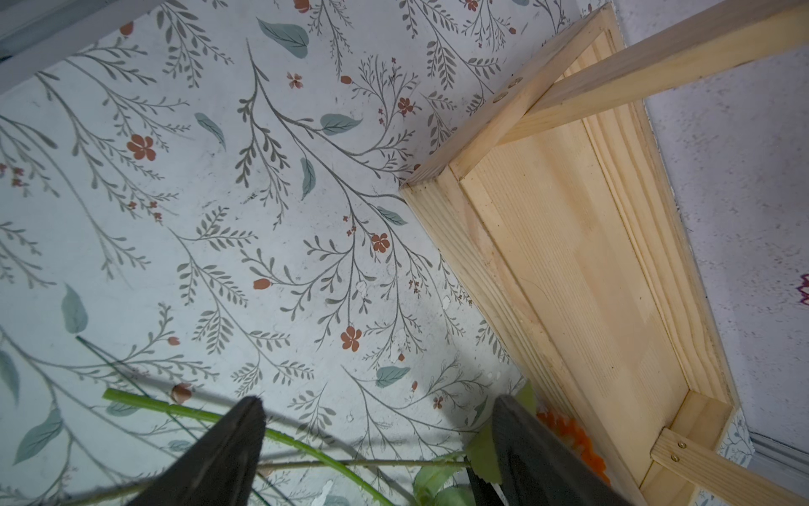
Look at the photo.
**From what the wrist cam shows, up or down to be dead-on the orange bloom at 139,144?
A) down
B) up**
B

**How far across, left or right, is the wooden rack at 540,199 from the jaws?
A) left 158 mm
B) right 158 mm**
B

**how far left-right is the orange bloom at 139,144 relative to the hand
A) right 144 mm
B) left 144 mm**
B

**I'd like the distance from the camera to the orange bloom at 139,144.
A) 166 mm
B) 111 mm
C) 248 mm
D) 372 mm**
A

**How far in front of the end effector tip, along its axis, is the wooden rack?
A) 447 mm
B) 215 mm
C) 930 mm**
B

